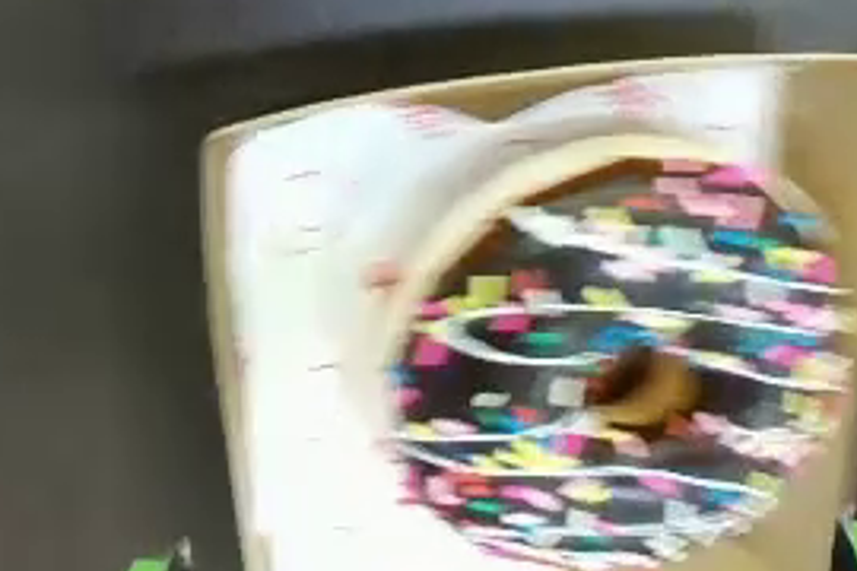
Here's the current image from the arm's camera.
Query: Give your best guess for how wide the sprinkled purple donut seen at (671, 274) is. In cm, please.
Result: 9.5
